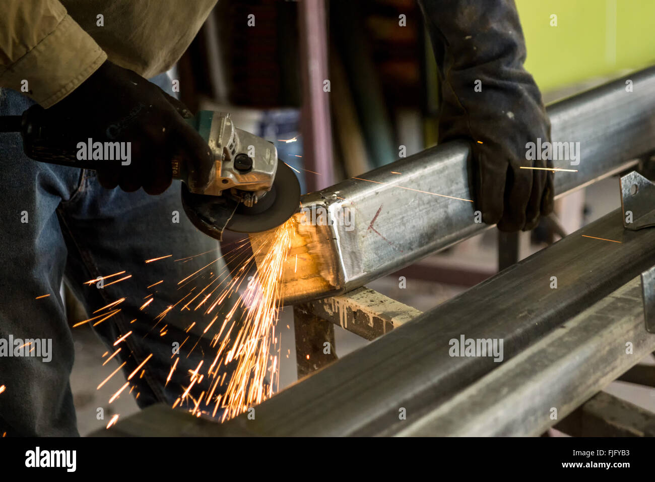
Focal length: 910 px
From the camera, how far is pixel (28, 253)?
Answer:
105.5 centimeters.
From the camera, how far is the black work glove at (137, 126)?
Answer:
92.4 centimeters.
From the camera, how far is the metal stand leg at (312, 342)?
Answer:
101.7 centimeters.
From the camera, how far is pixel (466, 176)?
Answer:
104.2 centimeters.
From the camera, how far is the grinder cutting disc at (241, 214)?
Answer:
100.5 centimeters.
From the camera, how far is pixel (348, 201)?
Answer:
94.0 centimeters.
